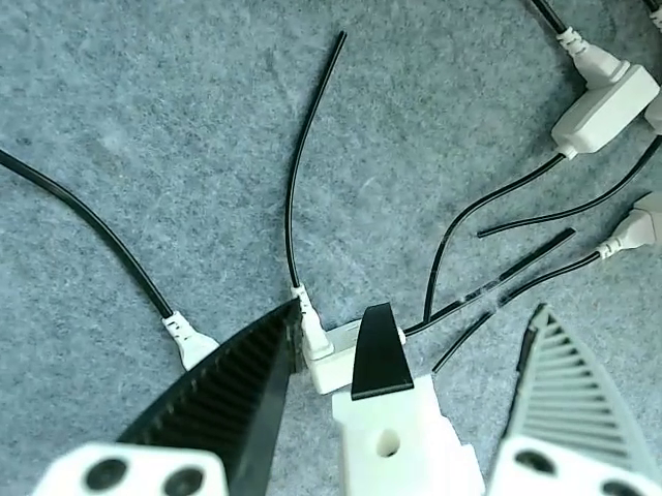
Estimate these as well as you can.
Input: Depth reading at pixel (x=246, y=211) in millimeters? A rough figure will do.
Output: 235
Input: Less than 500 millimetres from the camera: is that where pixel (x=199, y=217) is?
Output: yes
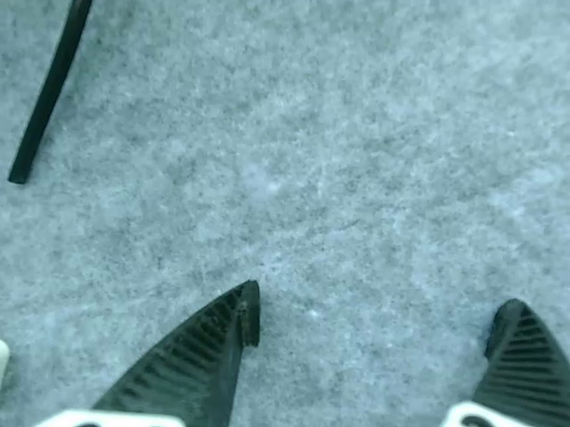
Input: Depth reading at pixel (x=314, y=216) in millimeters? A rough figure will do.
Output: 121
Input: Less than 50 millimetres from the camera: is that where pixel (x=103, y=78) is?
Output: no
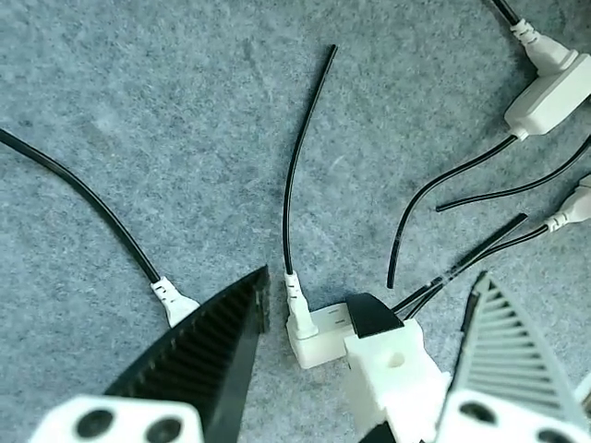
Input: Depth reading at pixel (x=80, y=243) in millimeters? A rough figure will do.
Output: 220
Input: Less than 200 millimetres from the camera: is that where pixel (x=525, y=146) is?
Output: no
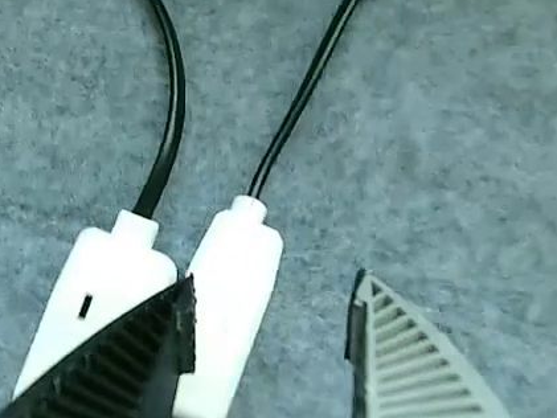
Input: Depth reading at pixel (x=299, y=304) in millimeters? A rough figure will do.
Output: 168
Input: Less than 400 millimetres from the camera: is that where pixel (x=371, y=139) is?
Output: yes
